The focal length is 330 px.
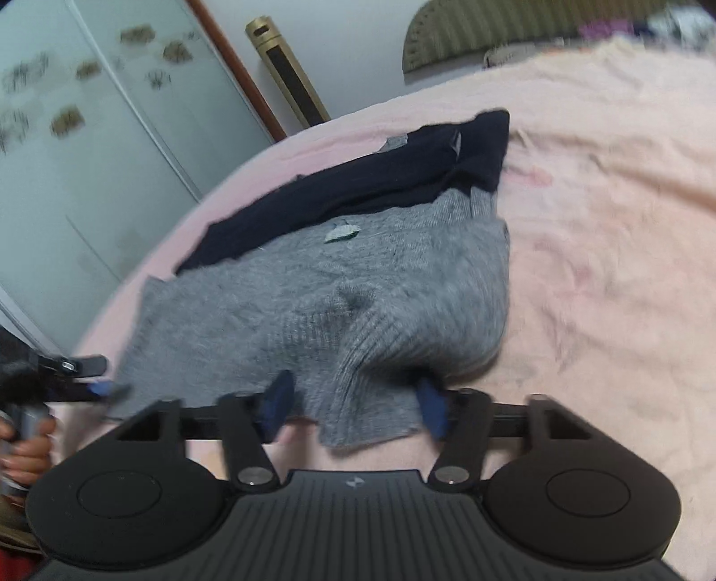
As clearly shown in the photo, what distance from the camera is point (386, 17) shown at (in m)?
1.073

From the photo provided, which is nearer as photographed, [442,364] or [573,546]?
[573,546]

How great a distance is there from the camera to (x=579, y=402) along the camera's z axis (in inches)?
4.15

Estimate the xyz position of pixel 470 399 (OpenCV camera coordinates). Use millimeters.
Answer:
(33, 29, 90)

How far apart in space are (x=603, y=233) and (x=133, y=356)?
41.3 cm

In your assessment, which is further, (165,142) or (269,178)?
(165,142)

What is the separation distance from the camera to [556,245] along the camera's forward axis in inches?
6.60

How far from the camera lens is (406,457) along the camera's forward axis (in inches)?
4.98

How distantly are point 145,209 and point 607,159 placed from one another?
112.6 centimetres

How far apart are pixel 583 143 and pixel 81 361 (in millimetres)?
460

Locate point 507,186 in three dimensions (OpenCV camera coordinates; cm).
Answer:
(11.5, -8.7, 22.7)

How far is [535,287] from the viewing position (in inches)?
6.23

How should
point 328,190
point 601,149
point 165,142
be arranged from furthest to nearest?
point 165,142 → point 328,190 → point 601,149

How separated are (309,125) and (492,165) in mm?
1320

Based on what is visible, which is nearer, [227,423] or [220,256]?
[227,423]

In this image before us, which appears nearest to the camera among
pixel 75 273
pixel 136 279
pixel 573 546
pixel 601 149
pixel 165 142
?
pixel 573 546

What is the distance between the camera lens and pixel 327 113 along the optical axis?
4.797 feet

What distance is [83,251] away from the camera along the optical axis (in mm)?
684

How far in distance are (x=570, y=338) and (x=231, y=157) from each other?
1.489m

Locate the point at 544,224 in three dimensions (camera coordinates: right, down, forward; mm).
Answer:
(118, -47, 183)

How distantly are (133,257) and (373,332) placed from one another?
0.990 m

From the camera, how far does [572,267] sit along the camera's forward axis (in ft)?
0.499

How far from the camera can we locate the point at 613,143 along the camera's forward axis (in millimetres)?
184
